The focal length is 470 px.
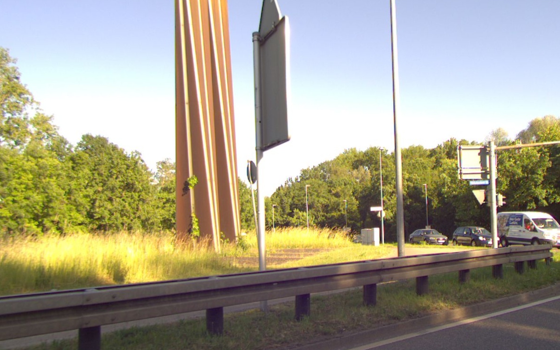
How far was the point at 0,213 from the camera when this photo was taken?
46.5 meters

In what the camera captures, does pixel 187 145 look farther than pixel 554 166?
No

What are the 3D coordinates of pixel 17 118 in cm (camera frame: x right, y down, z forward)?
(-3622, -737, 6734)

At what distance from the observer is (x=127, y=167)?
65.2 metres

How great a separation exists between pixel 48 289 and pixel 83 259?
175 cm

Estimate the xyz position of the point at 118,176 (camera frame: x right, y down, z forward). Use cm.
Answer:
(-2245, 30, 6651)

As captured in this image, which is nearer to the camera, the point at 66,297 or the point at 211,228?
the point at 66,297

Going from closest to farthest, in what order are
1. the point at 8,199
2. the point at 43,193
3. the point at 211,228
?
1. the point at 211,228
2. the point at 8,199
3. the point at 43,193

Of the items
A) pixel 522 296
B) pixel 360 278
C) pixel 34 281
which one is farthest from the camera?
pixel 34 281

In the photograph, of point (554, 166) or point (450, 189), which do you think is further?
point (450, 189)

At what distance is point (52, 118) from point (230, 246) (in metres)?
59.0

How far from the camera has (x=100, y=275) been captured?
33.9 ft

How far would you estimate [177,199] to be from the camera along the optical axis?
63.2ft

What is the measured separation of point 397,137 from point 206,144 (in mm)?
10828

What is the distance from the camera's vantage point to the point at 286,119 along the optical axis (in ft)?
20.9

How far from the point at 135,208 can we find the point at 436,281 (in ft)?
187

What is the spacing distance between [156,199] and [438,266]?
6333cm

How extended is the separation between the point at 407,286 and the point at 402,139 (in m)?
2.91

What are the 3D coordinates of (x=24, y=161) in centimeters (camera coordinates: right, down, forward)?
(-2568, -122, 4871)

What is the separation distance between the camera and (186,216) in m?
19.1

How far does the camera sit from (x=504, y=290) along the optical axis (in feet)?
25.7

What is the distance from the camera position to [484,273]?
10.0 meters

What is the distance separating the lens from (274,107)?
22.3 ft
